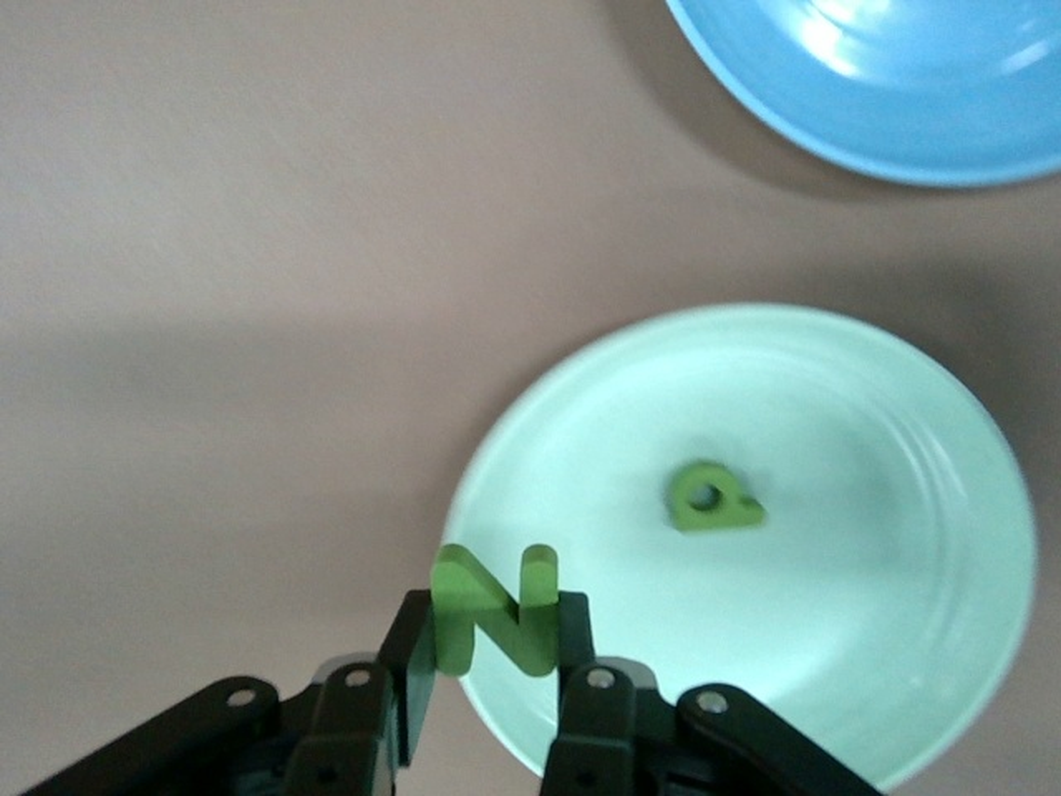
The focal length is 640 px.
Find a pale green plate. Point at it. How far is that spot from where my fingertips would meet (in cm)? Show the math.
Where the fingertips would meet: at (495, 648), depth ≈ 16.4 cm
Pale green plate: at (867, 612), depth ≈ 24.4 cm
Ahead = object depth - fingertip depth = 24.4 - 16.4 = 8.0 cm
Right of the fingertips ≈ 13.7 cm
Down from the fingertips ≈ 1.7 cm
Total distance = √(ahead² + right² + down²) = √(8.0² + 13.7² + 1.7²) = 16.0 cm
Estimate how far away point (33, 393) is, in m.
0.233
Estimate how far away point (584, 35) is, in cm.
20.0
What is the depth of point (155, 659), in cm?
26.1
